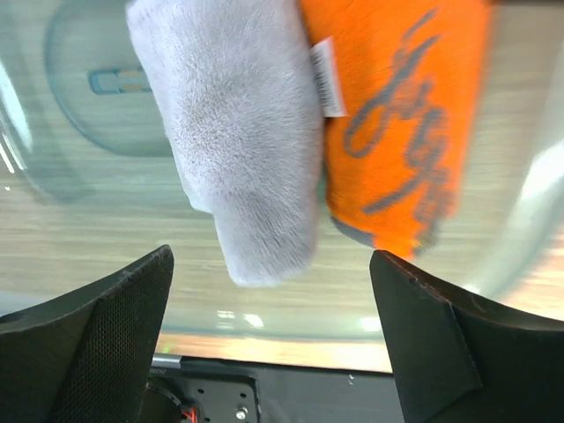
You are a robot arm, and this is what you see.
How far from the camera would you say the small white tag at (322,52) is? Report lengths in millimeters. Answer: about 142 mm
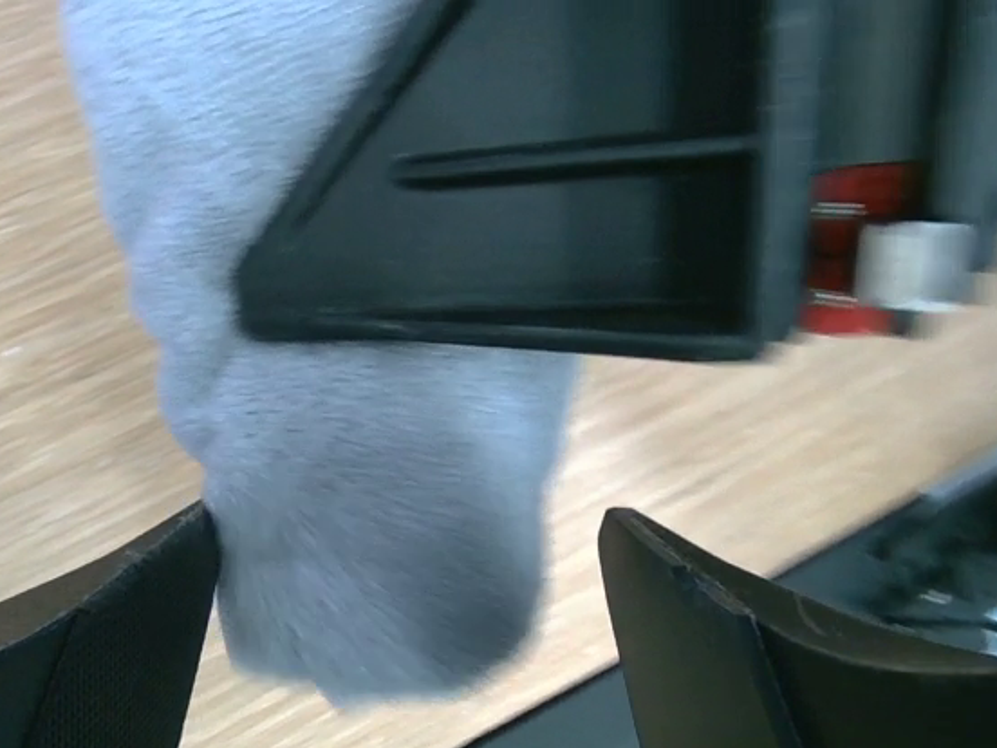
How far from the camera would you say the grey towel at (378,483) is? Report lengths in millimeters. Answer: about 120 mm
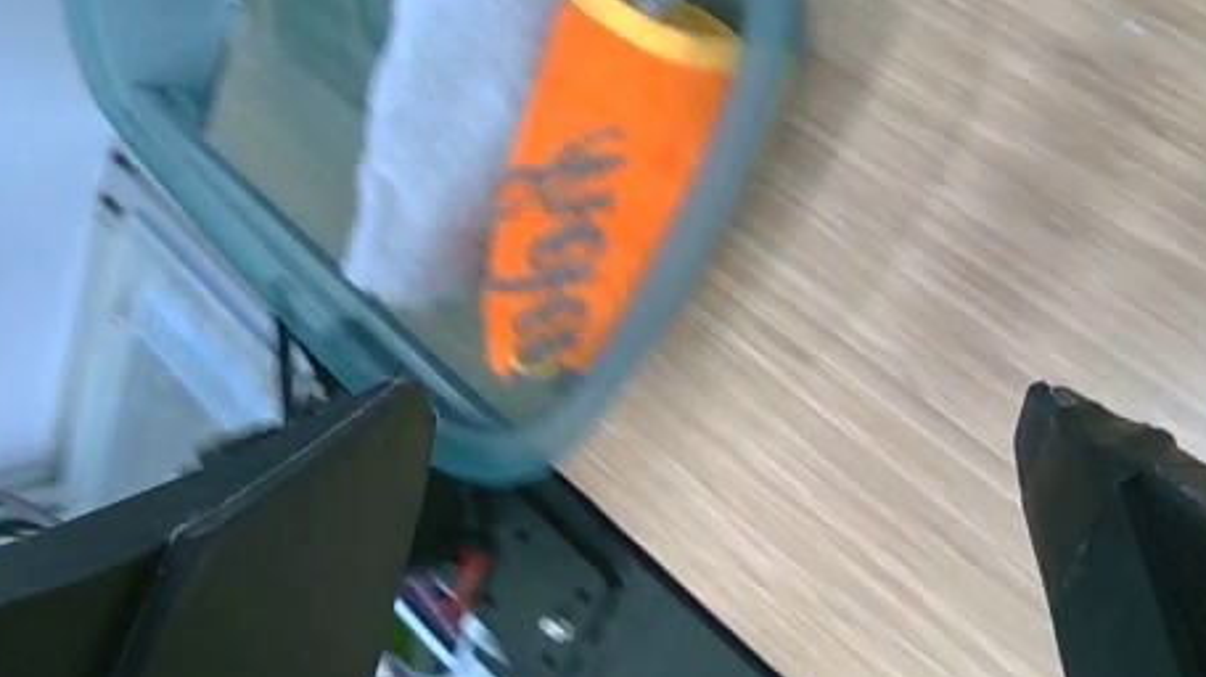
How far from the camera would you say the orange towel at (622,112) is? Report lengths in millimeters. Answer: about 332 mm
